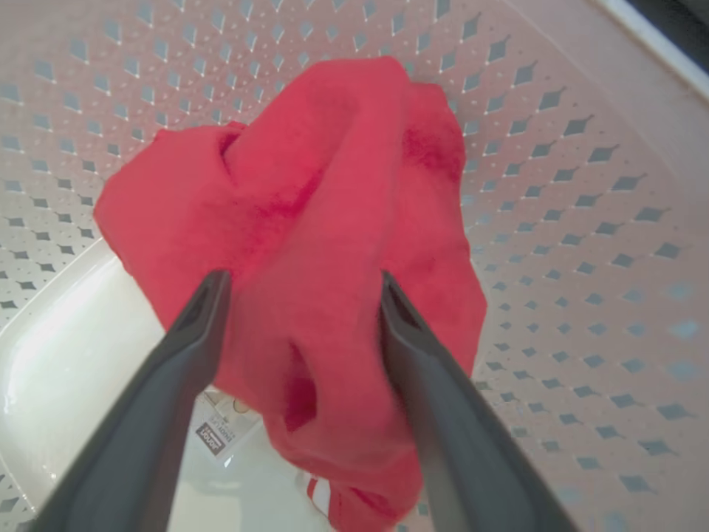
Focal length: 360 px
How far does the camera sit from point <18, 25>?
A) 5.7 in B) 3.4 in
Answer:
B)
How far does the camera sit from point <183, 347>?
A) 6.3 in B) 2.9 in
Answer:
B)
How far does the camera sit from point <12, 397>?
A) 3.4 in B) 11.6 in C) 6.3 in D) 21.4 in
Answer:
C)
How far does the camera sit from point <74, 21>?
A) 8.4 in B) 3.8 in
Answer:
B)
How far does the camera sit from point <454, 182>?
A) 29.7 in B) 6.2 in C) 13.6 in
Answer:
B)
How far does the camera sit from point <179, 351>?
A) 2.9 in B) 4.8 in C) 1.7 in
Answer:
A)
